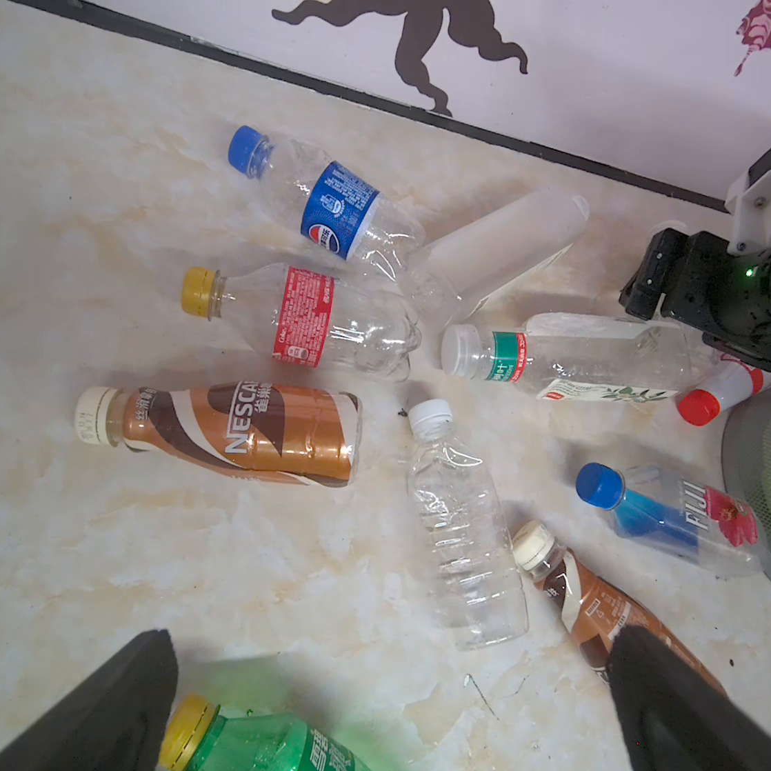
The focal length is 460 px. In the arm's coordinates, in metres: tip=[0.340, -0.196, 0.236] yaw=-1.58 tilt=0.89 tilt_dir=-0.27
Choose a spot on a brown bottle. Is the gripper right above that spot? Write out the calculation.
Brown bottle: pixel (599, 610)
Where the gripper would land: (275, 615)
Error right in the picture ≈ 0.214 m
Error up in the picture ≈ 0.000 m
Picture right, in the arm's axes = (cos(yaw), sin(yaw)) = (cos(-1.58), sin(-1.58)) = (-0.009, -1.000)
Picture up, in the arm's axes = (-sin(yaw), cos(yaw)) = (1.000, -0.009)
Move = error right × picture right + error up × picture up = 0.214 × (-0.009, -1.000) + 0.000 × (1.000, -0.009) = (-0.002, -0.214) m
New position = tip + move = (0.340, -0.196) + (-0.002, -0.214) = (0.338, -0.410) m
Distance to move = √((-0.002)² + (-0.214)²) = 0.214 m
Lined up (within 0.02 m)? 0.214 ≥ 0.02, so no
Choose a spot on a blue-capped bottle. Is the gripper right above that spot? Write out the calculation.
Blue-capped bottle: pixel (328, 205)
Where the gripper would land: (275, 615)
Error right in the picture ≈ 0.011 m
Error up in the picture ≈ 0.257 m
Picture right, in the arm's axes = (cos(yaw), sin(yaw)) = (cos(-1.58), sin(-1.58)) = (-0.009, -1.000)
Picture up, in the arm's axes = (-sin(yaw), cos(yaw)) = (1.000, -0.009)
Move = error right × picture right + error up × picture up = 0.011 × (-0.009, -1.000) + 0.257 × (1.000, -0.009) = (0.257, -0.013) m
New position = tip + move = (0.340, -0.196) + (0.257, -0.013) = (0.597, -0.209) m
Distance to move = √(0.257² + (-0.013)²) = 0.257 m
Lined up (within 0.02 m)? 0.257 ≥ 0.02, so no
